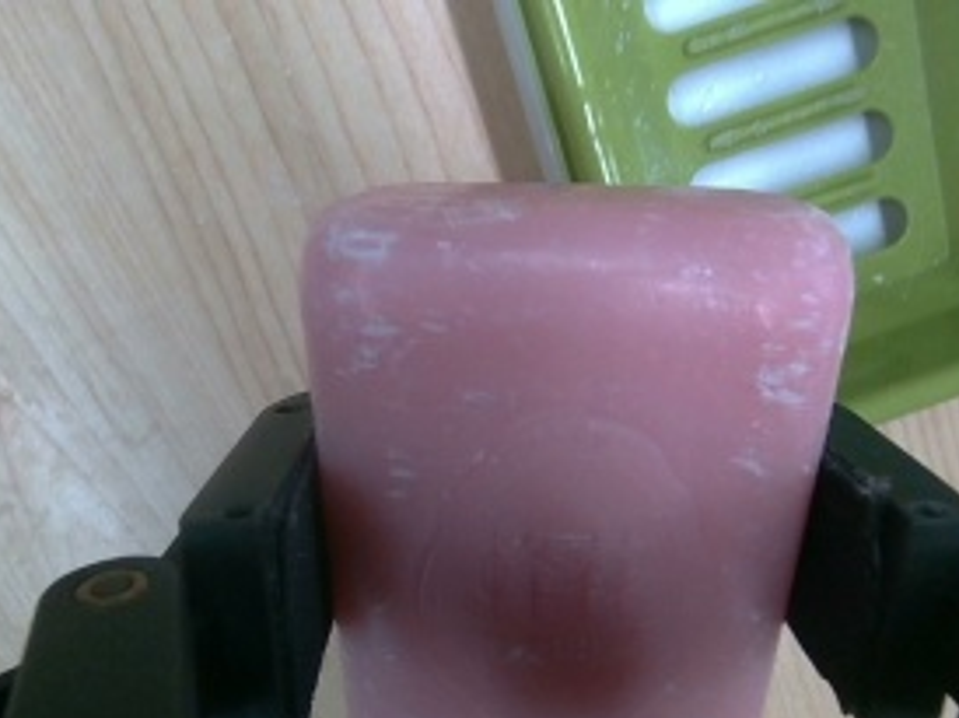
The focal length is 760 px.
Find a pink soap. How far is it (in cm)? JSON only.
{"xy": [575, 337], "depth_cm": 6.6}
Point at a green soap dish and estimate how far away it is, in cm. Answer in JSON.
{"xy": [918, 113], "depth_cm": 14.4}
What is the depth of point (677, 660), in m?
0.077
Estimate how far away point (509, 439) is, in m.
0.070
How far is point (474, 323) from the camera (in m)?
0.066
